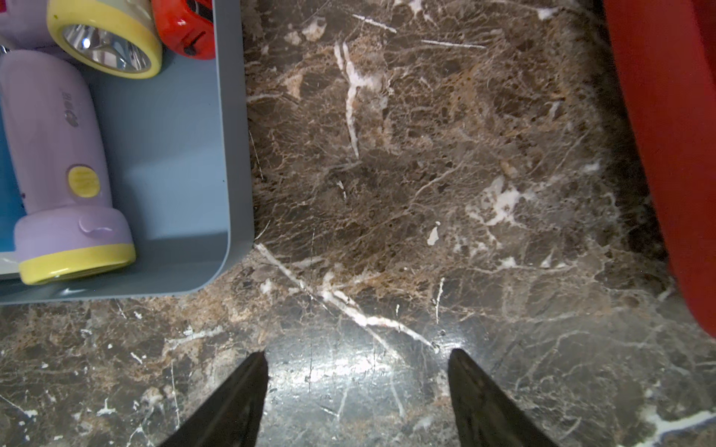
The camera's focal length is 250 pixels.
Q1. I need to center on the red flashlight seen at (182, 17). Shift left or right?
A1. left

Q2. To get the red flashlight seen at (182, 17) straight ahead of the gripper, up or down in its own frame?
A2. up

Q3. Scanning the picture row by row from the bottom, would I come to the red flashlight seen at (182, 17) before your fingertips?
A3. no

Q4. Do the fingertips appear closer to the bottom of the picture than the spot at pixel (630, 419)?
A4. no

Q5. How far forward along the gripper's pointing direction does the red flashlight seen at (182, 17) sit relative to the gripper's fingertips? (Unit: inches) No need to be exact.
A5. 4

